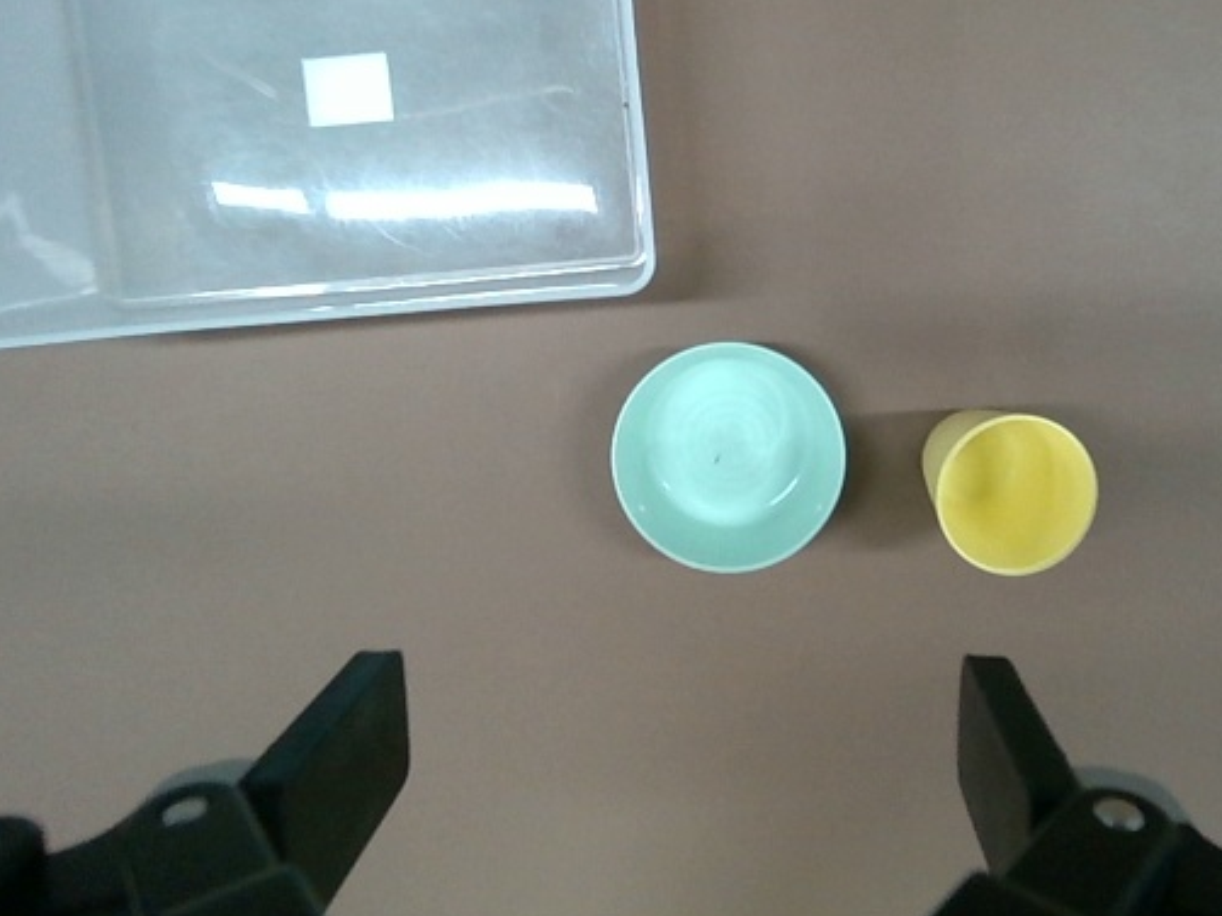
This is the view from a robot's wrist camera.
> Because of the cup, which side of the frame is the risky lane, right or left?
right
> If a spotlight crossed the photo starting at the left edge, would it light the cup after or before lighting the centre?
after
